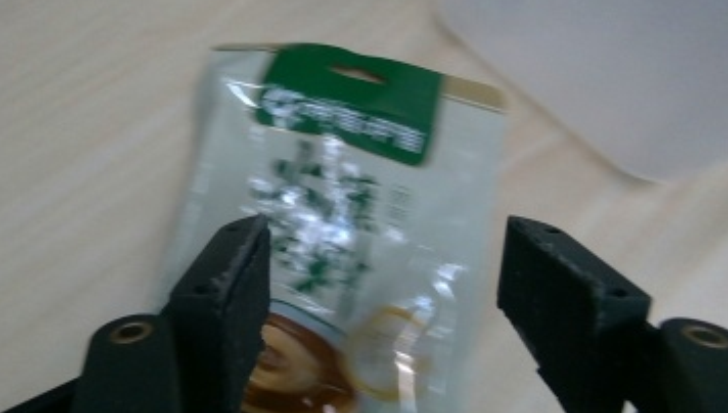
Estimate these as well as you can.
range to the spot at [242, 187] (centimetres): 16.8
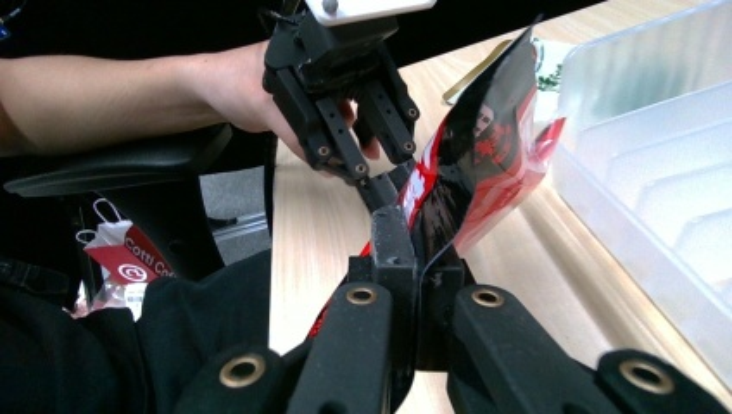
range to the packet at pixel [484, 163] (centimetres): 8.4
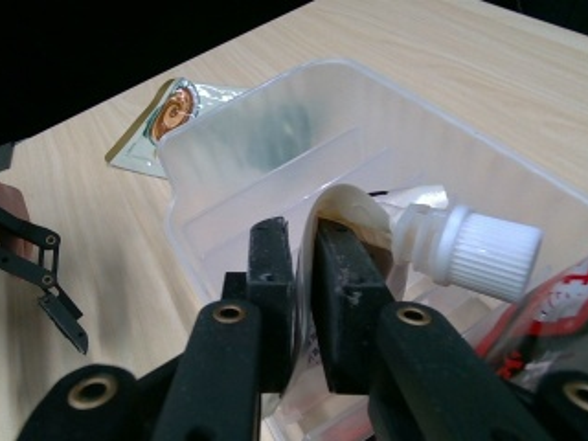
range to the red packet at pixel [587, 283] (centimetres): 10.8
